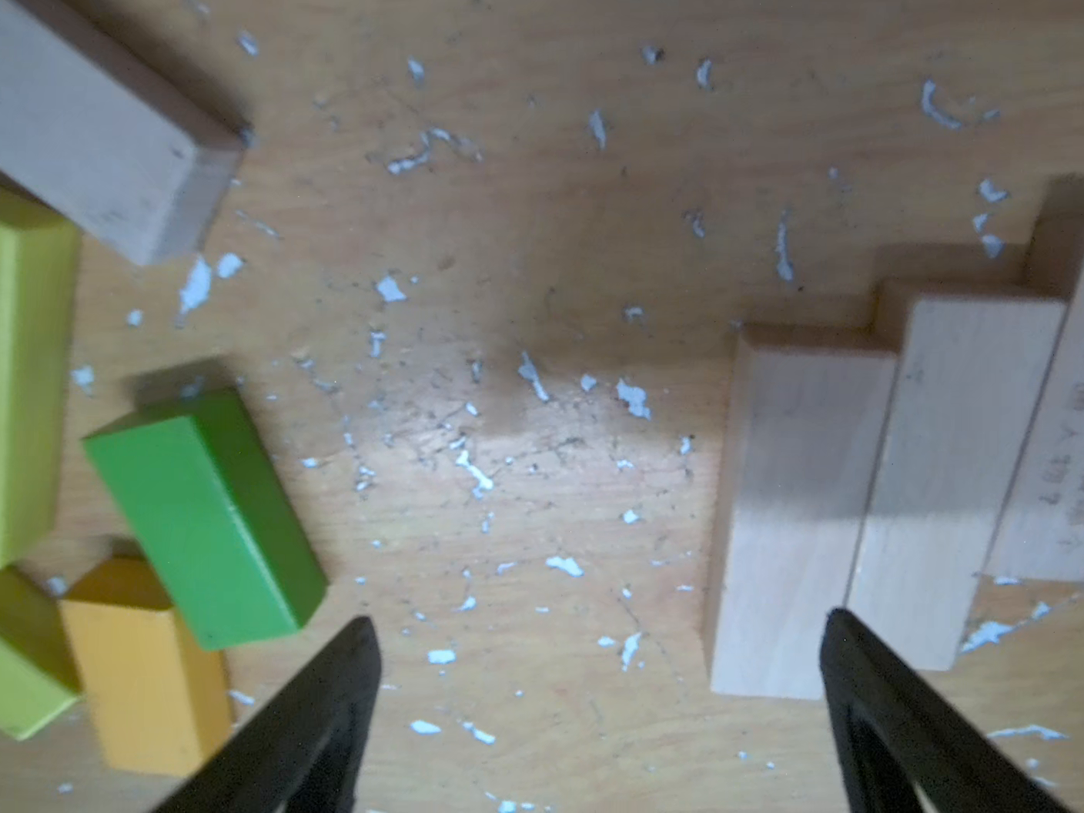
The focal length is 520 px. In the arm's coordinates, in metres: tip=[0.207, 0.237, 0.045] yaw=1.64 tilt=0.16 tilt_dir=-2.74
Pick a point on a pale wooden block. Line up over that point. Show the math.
Pale wooden block: pixel (814, 378)
Spot straight below the gripper: (594, 513)
Gap right in the picture ≈ 0.045 m
Gap up in the picture ≈ 0.040 m
Picture right, in the arm's axes = (cos(yaw), sin(yaw)) = (cos(1.64), sin(1.64)) = (-0.069, 0.998)
Picture up, in the arm's axes = (-sin(yaw), cos(yaw)) = (-0.998, -0.069)
Move = gap right · picture right + gap up · picture up = 0.045 · (-0.069, 0.998) + 0.040 · (-0.998, -0.069) = (-0.043, 0.042) m
New position = tip + move = (0.207, 0.237) + (-0.043, 0.042) = (0.164, 0.279) m
Length of the move = √((-0.043)² + 0.042²) = 0.060 m
Lined up before moving (within 0.02 m)? 0.060 ≥ 0.02, so no
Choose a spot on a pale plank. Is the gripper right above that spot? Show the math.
Pale plank: pixel (142, 147)
Spot straight below the gripper: (594, 513)
Gap right in the picture ≈ -0.085 m
Gap up in the picture ≈ 0.081 m
Picture right, in the arm's axes = (cos(yaw), sin(yaw)) = (cos(1.64), sin(1.64)) = (-0.069, 0.998)
Picture up, in the arm's axes = (-sin(yaw), cos(yaw)) = (-0.998, -0.069)
Move = gap right · picture right + gap up · picture up = -0.085 · (-0.069, 0.998) + 0.081 · (-0.998, -0.069) = (-0.075, -0.090) m
New position = tip + move = (0.207, 0.237) + (-0.075, -0.090) = (0.132, 0.147) m
Length of the move = √((-0.075)² + (-0.090)²) = 0.117 m
Lined up (within 0.02 m)? 0.117 ≥ 0.02, so no
